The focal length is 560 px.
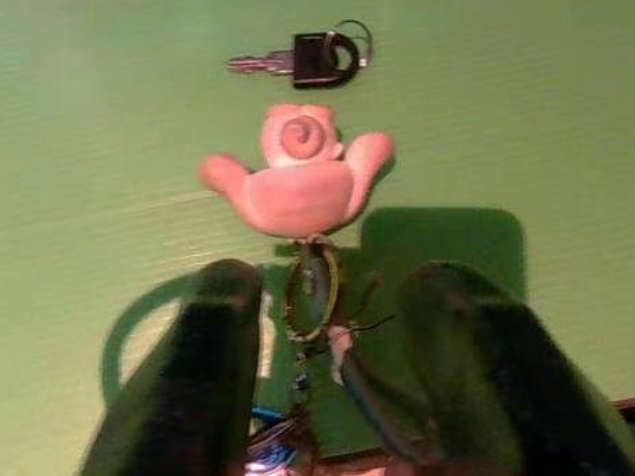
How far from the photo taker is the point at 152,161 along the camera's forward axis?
162 mm

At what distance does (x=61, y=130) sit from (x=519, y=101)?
136 mm

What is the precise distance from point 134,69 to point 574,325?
147 millimetres

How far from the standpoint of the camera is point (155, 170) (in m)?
0.161

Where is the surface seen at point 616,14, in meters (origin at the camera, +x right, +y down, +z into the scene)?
(0.092, -0.069, 0.178)

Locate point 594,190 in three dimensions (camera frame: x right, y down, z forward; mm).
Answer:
(77, -13, 160)

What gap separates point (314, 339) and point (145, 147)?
0.074 meters

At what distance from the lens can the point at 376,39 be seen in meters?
0.173

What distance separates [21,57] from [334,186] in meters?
0.108

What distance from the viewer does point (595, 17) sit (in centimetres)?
17.8

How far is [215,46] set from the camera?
0.173m

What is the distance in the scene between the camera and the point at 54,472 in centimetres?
14.0

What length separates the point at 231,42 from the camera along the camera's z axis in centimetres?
17.4

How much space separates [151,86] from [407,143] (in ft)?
0.259

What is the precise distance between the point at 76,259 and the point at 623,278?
0.491ft

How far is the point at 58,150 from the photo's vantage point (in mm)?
164

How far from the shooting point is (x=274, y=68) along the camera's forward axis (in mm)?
171

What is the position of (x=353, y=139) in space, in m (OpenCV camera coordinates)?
(0.010, -0.029, 0.164)
